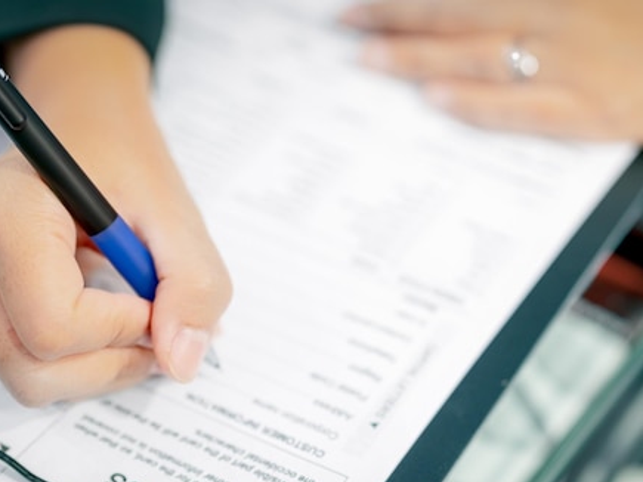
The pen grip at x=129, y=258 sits thirty-one centimetres from the camera.
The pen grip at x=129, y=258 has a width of one centimetre.
